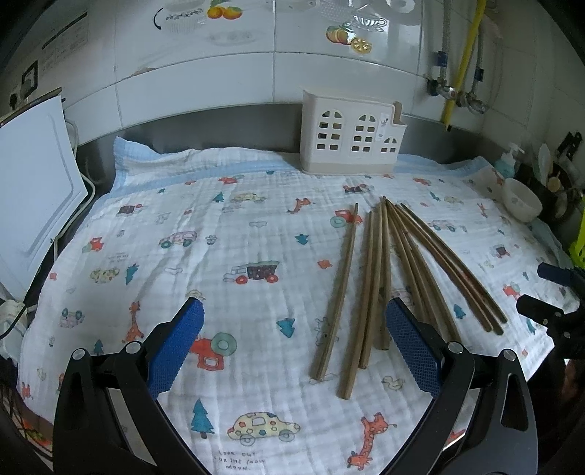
depth of the spot at <387, 70>
Answer in m. Answer in a sentence.
Answer:
Looking through the camera, the spot at <387, 70> is about 0.359 m away.
Compare the spot at <296, 305> with the spot at <361, 407>: which one is closer to the camera? Answer in a sentence.
Answer:
Measured from the camera, the closer of the spot at <296, 305> and the spot at <361, 407> is the spot at <361, 407>.
Work out whether the spot at <441, 346> or the spot at <483, 207> is the more distant one. Answer in a sentence.
Answer:
Out of the spot at <441, 346> and the spot at <483, 207>, the one further from the camera is the spot at <483, 207>.
Which lies at a shorter distance from the camera: the spot at <137, 182> or the spot at <290, 227>? Answer in a sentence.
Answer:
Of the spot at <137, 182> and the spot at <290, 227>, the lower depth value goes to the spot at <290, 227>.
dist the spot at <483, 207> to the spot at <441, 346> in m? Answer in a sentence.
Answer:
Measured in 3D, the distance from the spot at <483, 207> to the spot at <441, 346> is 0.449 m.
Straight-line distance, the spot at <387, 70> to the spot at <290, 227> in m? Answer in a sentence.
Answer:
The estimated distance from the spot at <290, 227> to the spot at <387, 70> is 0.413 m.
